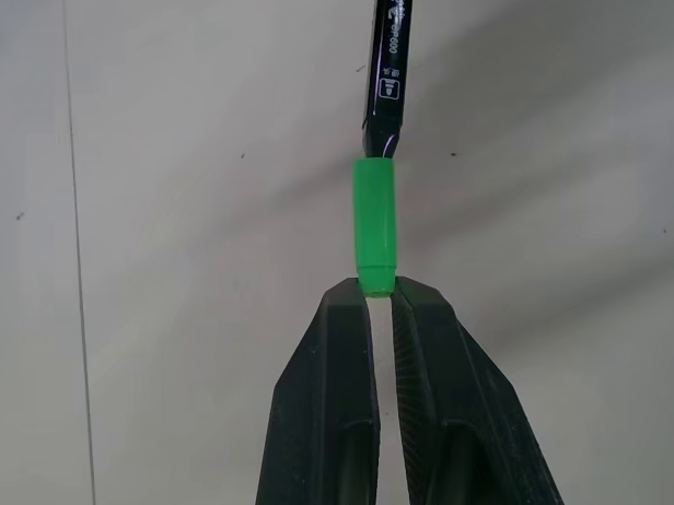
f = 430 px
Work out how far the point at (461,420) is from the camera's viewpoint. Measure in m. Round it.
Approximately 0.06 m
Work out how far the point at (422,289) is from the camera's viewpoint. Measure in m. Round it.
Approximately 0.09 m
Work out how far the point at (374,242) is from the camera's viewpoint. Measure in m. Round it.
Approximately 0.10 m
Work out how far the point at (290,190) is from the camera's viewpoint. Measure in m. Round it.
Approximately 0.20 m
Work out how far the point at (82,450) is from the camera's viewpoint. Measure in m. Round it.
Approximately 0.22 m
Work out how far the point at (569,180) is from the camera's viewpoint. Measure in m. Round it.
Approximately 0.17 m
